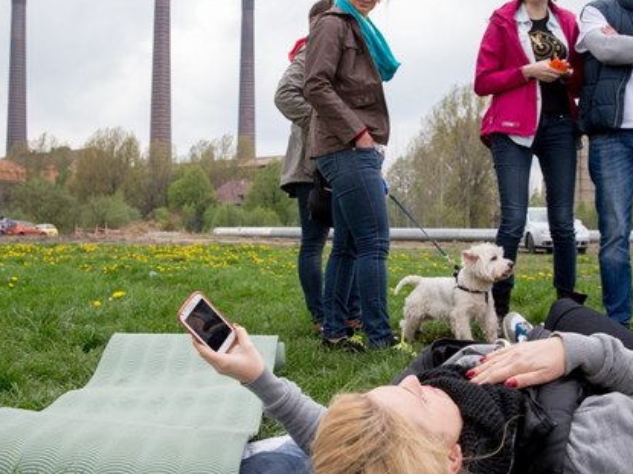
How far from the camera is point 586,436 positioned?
2072mm

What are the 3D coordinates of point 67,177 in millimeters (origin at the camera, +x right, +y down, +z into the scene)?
(-17713, -4239, 50988)

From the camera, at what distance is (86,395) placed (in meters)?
3.29

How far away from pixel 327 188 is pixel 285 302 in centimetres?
217

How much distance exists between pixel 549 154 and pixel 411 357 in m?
1.75

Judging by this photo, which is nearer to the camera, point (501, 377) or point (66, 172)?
point (501, 377)

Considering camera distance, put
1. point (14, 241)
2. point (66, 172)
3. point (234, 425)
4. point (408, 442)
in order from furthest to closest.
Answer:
point (66, 172) > point (14, 241) > point (234, 425) > point (408, 442)

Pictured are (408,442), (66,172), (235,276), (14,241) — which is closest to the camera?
(408,442)

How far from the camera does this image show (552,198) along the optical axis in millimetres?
4889

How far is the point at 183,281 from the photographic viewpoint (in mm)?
8016

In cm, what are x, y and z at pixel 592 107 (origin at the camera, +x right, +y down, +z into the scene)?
(181, -85, 487)

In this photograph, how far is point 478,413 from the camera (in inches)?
79.4

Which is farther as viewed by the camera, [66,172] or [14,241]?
[66,172]

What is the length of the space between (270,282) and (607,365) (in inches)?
237

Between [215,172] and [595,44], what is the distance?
194ft

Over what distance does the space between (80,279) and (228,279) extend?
1.63 meters

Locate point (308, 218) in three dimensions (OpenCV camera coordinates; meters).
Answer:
(-0.05, -0.13, 5.04)

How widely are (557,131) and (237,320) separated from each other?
2.76m

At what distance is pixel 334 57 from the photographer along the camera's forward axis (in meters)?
4.32

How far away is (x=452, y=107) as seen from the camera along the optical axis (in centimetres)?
3440

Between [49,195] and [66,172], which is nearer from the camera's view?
[49,195]

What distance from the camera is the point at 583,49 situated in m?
4.92

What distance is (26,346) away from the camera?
14.8 ft
